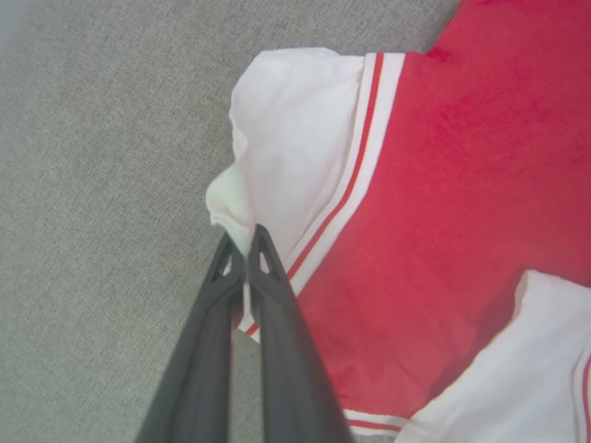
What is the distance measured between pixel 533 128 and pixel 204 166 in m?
0.181

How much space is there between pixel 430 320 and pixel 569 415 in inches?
3.86

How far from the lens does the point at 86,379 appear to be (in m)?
0.191

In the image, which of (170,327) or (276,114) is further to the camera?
(170,327)

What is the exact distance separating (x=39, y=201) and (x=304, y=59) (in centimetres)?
19.6

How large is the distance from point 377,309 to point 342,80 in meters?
0.128

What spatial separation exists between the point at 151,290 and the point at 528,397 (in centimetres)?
22.6

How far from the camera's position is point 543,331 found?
0.568 feet

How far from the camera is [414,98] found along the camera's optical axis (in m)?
0.162

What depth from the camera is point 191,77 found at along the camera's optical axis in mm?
172

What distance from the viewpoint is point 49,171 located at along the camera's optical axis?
0.183 meters

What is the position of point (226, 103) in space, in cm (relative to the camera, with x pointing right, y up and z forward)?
(-4.0, 6.9, 17.2)

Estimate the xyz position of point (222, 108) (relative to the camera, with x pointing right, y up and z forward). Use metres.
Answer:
(-0.043, 0.066, 0.172)

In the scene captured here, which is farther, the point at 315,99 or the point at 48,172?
the point at 48,172

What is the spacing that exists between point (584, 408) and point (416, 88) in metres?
0.205

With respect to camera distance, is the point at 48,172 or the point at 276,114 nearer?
the point at 276,114

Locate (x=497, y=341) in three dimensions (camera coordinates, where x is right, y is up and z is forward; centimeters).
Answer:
(10.8, -6.4, 17.1)

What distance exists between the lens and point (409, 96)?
0.532 ft

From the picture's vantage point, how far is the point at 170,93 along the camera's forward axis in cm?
17.3

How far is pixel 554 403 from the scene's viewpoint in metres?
0.179

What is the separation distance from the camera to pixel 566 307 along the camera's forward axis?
0.568 feet
